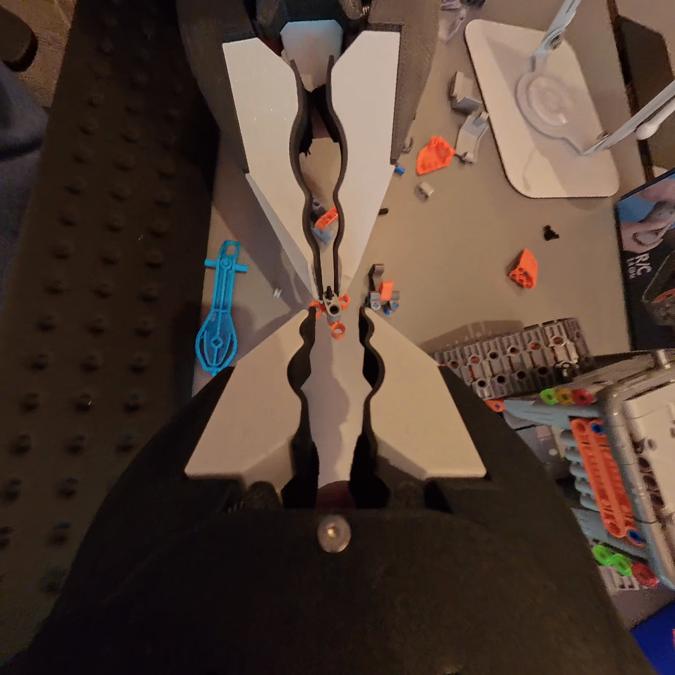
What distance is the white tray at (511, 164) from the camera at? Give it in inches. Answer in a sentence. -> The range from the camera to the white tray at (511, 164) is 11.8 in.
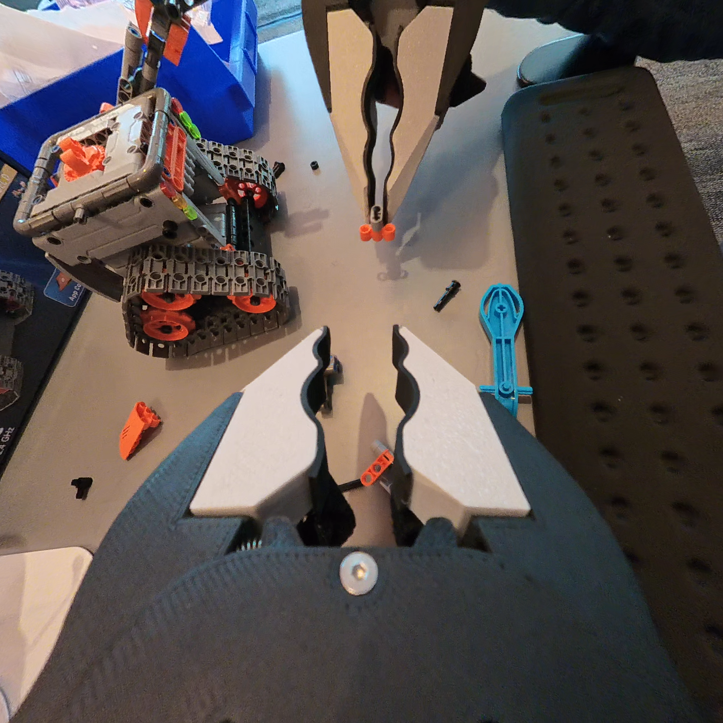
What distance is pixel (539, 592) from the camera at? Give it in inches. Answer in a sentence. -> The range from the camera to pixel (539, 592) is 1.8 in.
